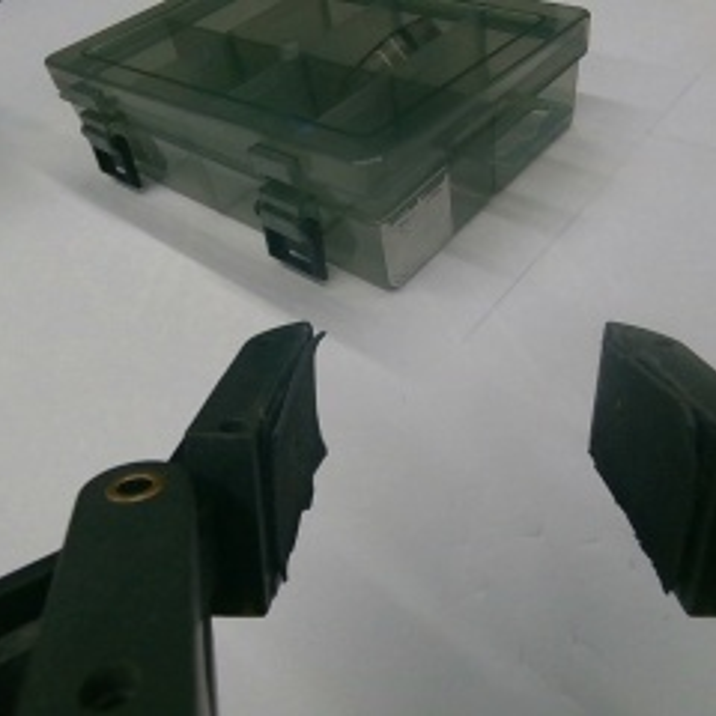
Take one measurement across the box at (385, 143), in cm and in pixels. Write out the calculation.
Actual size: about 19.2 cm
Opposite edges: (90, 143), (547, 143)
Size in pixels = 547 - 90 = 457 px
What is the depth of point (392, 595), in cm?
15.8
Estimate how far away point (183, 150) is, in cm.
24.9
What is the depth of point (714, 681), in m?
0.14
